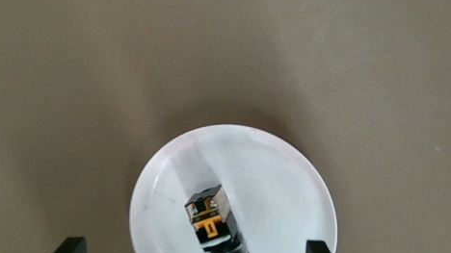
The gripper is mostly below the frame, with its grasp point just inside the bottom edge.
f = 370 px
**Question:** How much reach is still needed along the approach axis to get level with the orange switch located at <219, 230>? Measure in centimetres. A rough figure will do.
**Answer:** 14 centimetres

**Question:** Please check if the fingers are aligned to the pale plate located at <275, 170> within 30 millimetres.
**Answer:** no

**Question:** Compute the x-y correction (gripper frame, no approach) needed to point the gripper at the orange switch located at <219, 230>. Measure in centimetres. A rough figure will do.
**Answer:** 1 centimetre to the right, 5 centimetres down

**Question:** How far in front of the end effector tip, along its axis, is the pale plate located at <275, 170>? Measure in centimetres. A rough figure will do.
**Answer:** 16 centimetres

